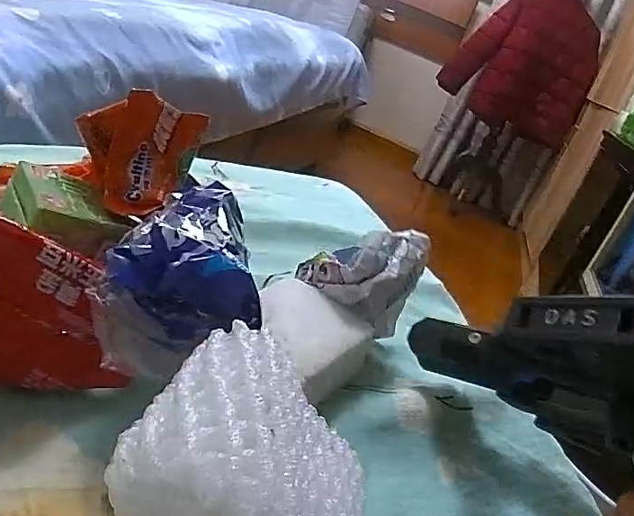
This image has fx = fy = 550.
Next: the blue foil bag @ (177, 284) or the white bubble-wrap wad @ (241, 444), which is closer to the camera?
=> the white bubble-wrap wad
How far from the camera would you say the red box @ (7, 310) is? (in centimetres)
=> 15.2cm
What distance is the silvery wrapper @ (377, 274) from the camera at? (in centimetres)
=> 23.9cm
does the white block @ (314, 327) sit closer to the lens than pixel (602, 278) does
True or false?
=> true
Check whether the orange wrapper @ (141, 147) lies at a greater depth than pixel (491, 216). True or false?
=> false
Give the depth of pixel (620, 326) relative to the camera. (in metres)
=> 0.141m
